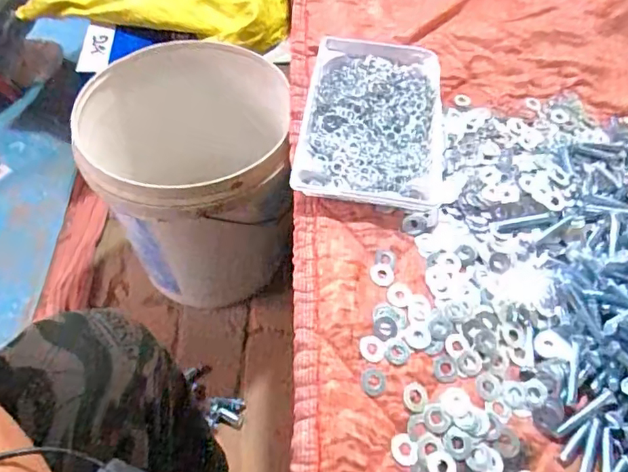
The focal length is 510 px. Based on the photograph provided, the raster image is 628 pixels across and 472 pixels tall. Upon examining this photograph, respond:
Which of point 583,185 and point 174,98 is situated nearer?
point 583,185

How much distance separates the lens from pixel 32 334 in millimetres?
389

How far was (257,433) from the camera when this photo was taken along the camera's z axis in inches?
34.33

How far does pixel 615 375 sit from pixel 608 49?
0.457 metres

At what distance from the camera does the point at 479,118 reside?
579 mm

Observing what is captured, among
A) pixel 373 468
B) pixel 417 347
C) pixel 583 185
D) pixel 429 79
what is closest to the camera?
pixel 373 468

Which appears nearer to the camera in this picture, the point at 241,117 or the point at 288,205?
the point at 288,205

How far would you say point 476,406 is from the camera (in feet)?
1.406

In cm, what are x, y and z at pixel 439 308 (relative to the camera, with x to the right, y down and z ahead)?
(11.5, 6.5, 47.3)

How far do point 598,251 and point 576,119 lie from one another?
0.193 m

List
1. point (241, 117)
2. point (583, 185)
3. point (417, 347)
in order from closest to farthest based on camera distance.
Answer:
point (417, 347)
point (583, 185)
point (241, 117)

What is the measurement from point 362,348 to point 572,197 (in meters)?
0.258

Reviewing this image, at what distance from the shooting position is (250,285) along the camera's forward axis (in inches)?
35.05

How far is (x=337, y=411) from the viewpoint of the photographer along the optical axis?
0.424m

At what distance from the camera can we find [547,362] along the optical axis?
442mm

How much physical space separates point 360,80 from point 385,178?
0.478 ft

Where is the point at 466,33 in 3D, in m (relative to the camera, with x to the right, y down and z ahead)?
(0.205, -0.272, 0.648)

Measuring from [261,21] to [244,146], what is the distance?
0.280 meters

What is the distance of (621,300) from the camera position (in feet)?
1.404

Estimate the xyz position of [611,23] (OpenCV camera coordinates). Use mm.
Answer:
(411, -291, 648)

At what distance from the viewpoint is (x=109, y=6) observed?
35.49 inches

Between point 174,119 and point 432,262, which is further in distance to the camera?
point 174,119

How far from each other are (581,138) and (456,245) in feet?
0.689
